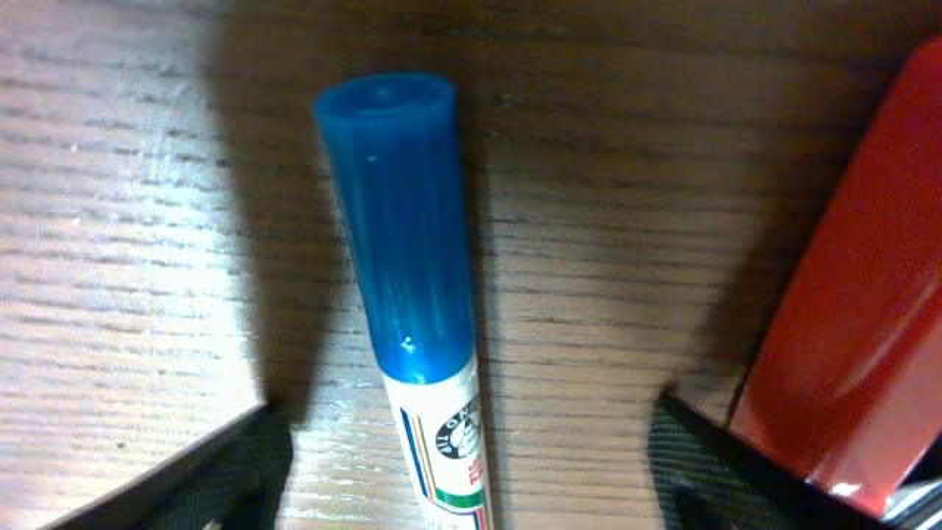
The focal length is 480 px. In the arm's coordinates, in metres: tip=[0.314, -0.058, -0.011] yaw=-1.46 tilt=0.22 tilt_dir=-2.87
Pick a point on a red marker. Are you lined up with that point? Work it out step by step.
Red marker: at (866, 317)
Where the gripper would land: (465, 438)
Error right in the image ≈ 0.048 m
Error up in the image ≈ 0.045 m
Image right, in the arm's axes = (cos(yaw), sin(yaw)) = (cos(-1.46), sin(-1.46)) = (0.111, -0.994)
Image up, in the arm's axes = (-sin(yaw), cos(yaw)) = (0.994, 0.111)
Move = error right × image right + error up × image up = 0.048 × (0.111, -0.994) + 0.045 × (0.994, 0.111) = (0.050, -0.043) m
Target = tip + move = (0.314, -0.058) + (0.050, -0.043) = (0.364, -0.101) m
Length of the move = √(0.050² + (-0.043)²) = 0.066 m
Lined up (within 0.02 m)? 0.066 ≥ 0.02, so no
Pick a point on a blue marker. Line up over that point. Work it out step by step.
Blue marker: at (402, 251)
Where the gripper would land: (465, 438)
Error right in the image ≈ -0.007 m
Error up in the image ≈ 0.053 m
Image right, in the arm's axes = (cos(yaw), sin(yaw)) = (cos(-1.46), sin(-1.46)) = (0.111, -0.994)
Image up, in the arm's axes = (-sin(yaw), cos(yaw)) = (0.994, 0.111)
Move = error right × image right + error up × image up = -0.007 × (0.111, -0.994) + 0.053 × (0.994, 0.111) = (0.052, 0.013) m
Target = tip + move = (0.314, -0.058) + (0.052, 0.013) = (0.366, -0.045) m
Length of the move = √(0.052² + 0.013²) = 0.054 m
Lined up to begin with (within 0.02 m)? 0.054 ≥ 0.02, so no
